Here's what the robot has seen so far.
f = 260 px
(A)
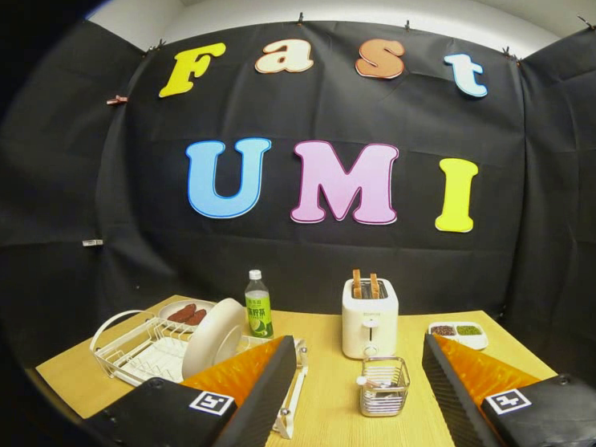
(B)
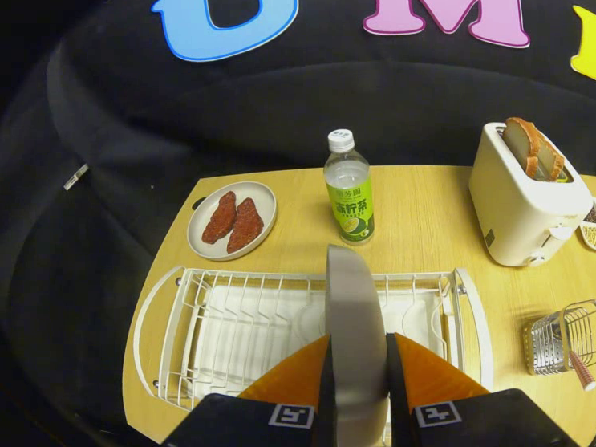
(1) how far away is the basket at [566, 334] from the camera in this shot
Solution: 0.144 m
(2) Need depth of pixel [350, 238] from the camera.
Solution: 0.411 m
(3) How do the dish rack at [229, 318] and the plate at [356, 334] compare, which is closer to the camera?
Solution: The plate
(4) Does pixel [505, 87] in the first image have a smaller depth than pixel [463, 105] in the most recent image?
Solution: No
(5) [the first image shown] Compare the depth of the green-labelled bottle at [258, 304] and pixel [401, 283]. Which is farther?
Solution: Pixel [401, 283]
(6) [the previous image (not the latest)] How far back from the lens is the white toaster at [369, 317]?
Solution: 0.487 m
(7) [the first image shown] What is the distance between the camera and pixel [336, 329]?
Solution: 0.693 m
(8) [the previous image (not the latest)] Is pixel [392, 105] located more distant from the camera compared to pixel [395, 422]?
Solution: Yes
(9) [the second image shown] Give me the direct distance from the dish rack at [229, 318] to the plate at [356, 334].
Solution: 0.321 m
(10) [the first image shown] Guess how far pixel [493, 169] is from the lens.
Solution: 0.786 m
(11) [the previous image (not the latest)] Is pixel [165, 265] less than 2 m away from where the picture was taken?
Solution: Yes
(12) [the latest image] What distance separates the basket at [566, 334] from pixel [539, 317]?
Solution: 0.115 m
